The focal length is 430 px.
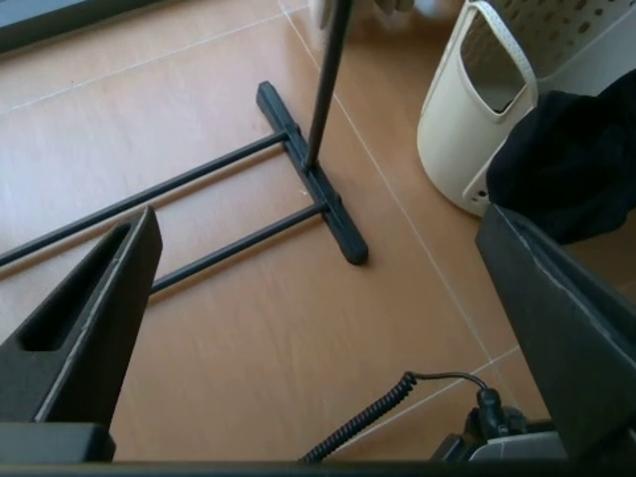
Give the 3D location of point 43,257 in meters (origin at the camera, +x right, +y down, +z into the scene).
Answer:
(-0.466, 0.032, 0.704)

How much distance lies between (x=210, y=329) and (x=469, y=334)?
0.448 m

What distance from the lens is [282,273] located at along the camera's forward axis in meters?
0.758

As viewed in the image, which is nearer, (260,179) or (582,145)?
(582,145)

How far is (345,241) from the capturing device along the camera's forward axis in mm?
771

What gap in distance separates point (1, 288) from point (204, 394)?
38.0 cm

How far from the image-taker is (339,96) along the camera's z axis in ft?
2.850

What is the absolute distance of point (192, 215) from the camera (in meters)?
0.761

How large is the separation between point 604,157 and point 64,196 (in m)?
0.812

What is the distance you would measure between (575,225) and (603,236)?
36.8cm

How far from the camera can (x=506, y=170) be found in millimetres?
555

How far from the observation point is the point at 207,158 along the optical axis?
31.31 inches

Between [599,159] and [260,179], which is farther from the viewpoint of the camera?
[260,179]

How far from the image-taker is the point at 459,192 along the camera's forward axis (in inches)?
30.31

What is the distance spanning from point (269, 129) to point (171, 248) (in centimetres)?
29.3

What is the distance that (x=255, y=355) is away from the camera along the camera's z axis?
71.4cm

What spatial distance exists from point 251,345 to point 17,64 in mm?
694

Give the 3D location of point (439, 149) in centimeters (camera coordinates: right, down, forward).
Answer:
(20.0, -14.9, 73.4)

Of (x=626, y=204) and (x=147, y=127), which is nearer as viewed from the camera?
(x=626, y=204)

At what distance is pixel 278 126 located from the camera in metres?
0.814

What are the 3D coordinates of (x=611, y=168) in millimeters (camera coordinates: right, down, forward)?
(343, -82, 527)
